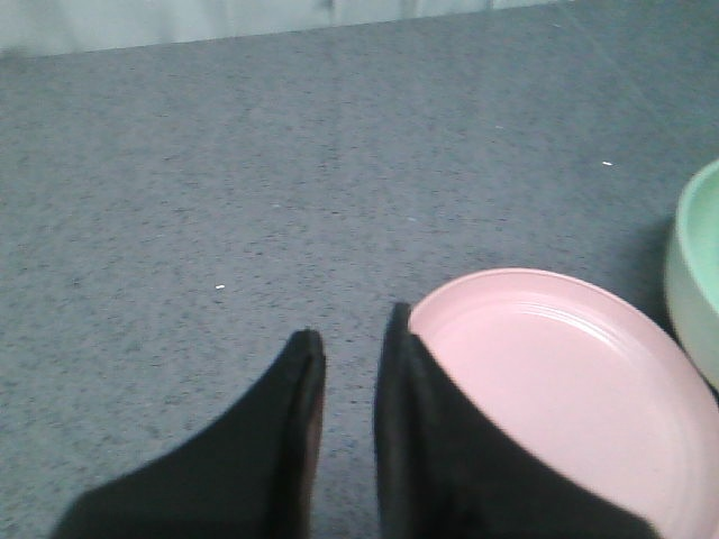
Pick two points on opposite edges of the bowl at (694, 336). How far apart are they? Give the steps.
Actual span ≈ 11.1 cm
Edge pixels: (692, 177), (692, 359)
Span in pixels = 359 − 177 = 182 px
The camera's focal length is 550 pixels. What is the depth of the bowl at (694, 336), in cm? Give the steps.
Depth = focal length × actual span / span in pixels = 550 × 11.1 / 182 = 33.5 cm
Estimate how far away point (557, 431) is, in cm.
34.3
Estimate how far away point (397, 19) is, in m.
0.652
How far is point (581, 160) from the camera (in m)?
0.503
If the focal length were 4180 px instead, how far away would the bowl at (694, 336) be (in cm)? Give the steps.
Depth = focal length × actual span / span in pixels = 4180 × 11.1 / 182 = 254.9 cm
